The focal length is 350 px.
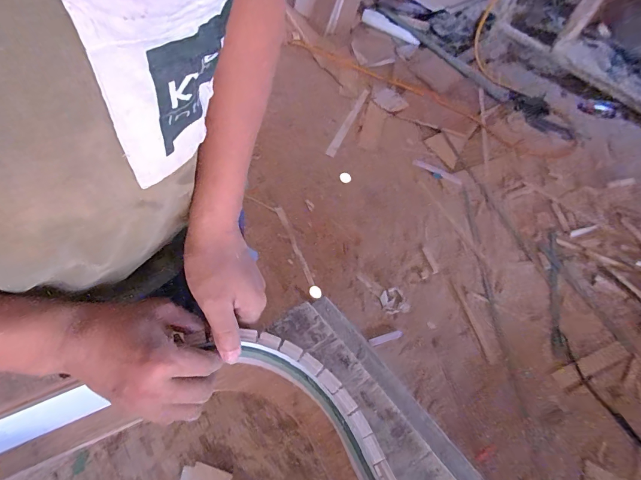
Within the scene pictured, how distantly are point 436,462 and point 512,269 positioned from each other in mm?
1226

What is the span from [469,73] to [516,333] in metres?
1.324

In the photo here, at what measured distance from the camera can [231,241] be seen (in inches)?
12.41

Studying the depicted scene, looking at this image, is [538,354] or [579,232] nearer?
[538,354]

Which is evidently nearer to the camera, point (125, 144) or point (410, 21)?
point (125, 144)

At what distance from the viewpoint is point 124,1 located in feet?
0.483

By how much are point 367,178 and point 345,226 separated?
284 millimetres

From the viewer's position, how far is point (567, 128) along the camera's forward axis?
5.648 ft

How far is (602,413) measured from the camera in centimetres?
117.8

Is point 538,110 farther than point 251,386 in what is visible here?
Yes

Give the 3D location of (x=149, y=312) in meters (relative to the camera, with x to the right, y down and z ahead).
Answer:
(-0.147, 0.063, 0.287)

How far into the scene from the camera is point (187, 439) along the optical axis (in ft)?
1.163

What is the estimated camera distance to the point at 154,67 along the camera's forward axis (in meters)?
0.182

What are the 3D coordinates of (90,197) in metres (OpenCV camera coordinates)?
(-0.138, -0.025, 0.201)

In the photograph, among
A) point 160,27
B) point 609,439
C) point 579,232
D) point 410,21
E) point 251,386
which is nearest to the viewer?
point 160,27

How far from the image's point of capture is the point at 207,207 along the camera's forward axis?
305 millimetres

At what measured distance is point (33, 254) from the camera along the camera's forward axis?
0.705 feet

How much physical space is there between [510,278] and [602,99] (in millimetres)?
923

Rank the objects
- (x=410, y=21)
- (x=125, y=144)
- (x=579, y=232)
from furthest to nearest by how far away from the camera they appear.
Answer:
(x=410, y=21) → (x=579, y=232) → (x=125, y=144)

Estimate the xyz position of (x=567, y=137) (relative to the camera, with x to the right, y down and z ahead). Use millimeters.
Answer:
(1069, -439, 1709)

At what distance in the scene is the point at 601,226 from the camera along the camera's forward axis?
150.3 cm

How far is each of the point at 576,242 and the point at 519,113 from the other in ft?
2.223

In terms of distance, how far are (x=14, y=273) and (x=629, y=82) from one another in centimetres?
213.1
